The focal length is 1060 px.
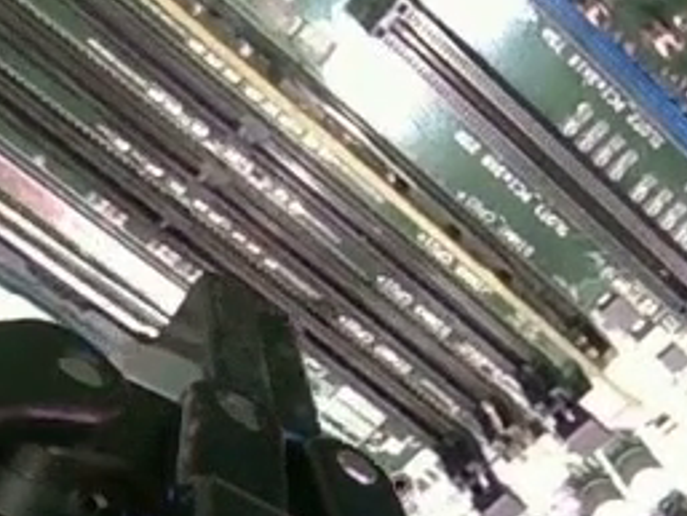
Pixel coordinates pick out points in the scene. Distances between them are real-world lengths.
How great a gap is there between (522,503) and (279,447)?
9.4 cm

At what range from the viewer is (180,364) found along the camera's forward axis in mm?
138

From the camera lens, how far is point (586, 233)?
200 millimetres

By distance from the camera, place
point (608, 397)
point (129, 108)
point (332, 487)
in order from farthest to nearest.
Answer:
point (608, 397) > point (129, 108) > point (332, 487)

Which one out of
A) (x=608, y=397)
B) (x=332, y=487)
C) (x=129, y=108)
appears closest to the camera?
(x=332, y=487)

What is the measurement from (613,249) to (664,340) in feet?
0.085

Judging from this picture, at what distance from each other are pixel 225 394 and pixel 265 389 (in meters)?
0.011

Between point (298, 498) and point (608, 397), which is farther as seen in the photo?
point (608, 397)

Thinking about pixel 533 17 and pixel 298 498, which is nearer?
pixel 298 498

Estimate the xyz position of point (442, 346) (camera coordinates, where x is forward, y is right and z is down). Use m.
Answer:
(0.203, 0.018, 0.017)

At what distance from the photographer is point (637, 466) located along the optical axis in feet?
0.711

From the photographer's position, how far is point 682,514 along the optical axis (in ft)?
0.752

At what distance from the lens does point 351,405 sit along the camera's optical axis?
0.681 feet

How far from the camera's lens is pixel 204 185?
0.604 feet

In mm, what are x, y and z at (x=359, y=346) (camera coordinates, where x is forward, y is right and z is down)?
(202, 3, 17)

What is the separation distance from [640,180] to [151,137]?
3.40 inches

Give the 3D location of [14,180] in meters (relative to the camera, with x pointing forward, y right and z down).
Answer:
(0.179, -0.056, -0.014)

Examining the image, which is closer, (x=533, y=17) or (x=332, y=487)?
(x=332, y=487)

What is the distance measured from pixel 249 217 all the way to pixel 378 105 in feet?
0.094

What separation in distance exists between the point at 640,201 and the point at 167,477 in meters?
0.121

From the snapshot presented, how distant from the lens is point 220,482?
0.097 metres

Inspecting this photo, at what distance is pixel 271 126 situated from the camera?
0.601ft

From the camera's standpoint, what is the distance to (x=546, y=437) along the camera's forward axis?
0.200m
